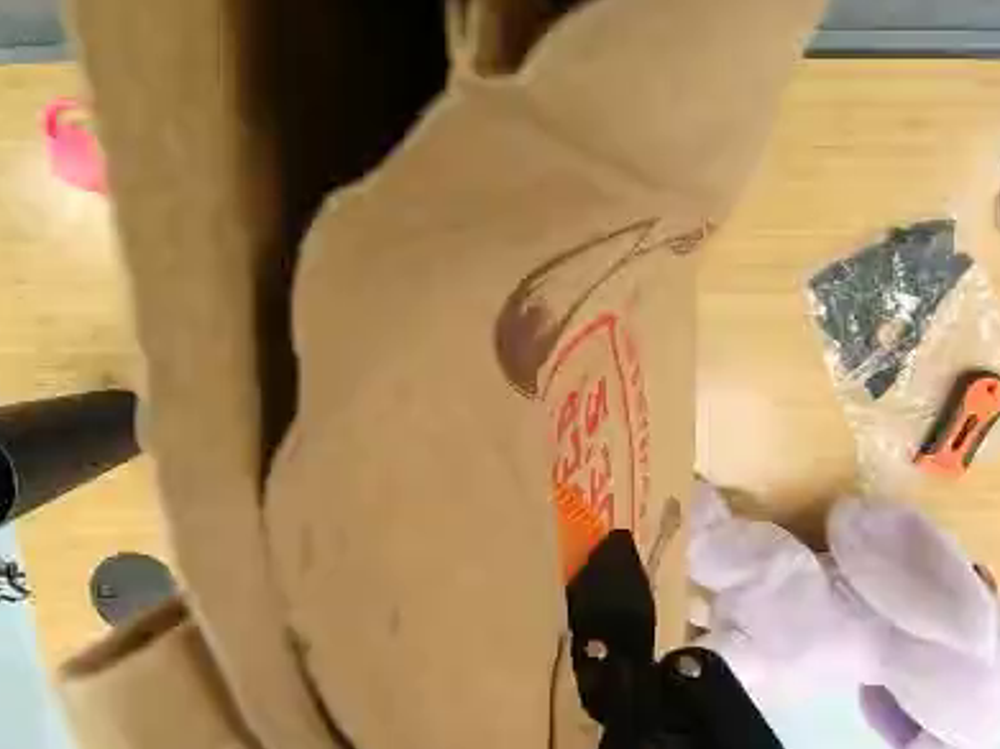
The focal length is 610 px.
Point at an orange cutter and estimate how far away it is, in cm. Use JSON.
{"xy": [978, 405], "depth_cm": 55.3}
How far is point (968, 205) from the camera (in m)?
0.54
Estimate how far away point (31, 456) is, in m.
0.44
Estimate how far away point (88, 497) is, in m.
0.60
